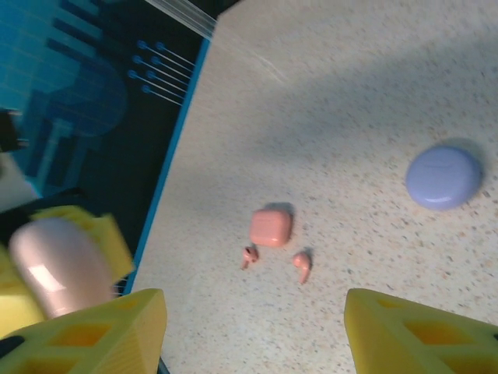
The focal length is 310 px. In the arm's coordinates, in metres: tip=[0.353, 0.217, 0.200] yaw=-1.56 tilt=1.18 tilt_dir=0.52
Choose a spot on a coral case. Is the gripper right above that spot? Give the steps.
Coral case: at (271, 226)
Where the gripper would land: (469, 326)
Gap right in the picture ≈ -0.162 m
Gap up in the picture ≈ 0.114 m
Picture right, in the arm's axes = (cos(yaw), sin(yaw)) = (cos(-1.56), sin(-1.56)) = (0.011, -1.000)
Picture up, in the arm's axes = (-sin(yaw), cos(yaw)) = (1.000, 0.011)
Move = gap right · picture right + gap up · picture up = -0.162 · (0.011, -1.000) + 0.114 · (1.000, 0.011) = (0.112, 0.163) m
Target = tip + move = (0.353, 0.217) + (0.112, 0.163) = (0.465, 0.380) m
Distance to move = √(0.112² + 0.163²) = 0.198 m
Lined up (within 0.02 m)? 0.198 ≥ 0.02, so no
